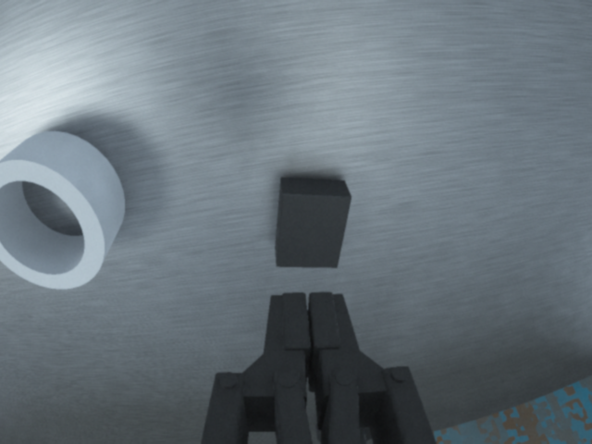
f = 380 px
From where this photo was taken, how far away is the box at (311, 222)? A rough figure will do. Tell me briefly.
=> About 0.25 metres from the camera.
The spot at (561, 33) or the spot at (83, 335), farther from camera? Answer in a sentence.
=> It's the spot at (83, 335).
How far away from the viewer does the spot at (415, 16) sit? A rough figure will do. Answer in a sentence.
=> It's 0.20 metres away.
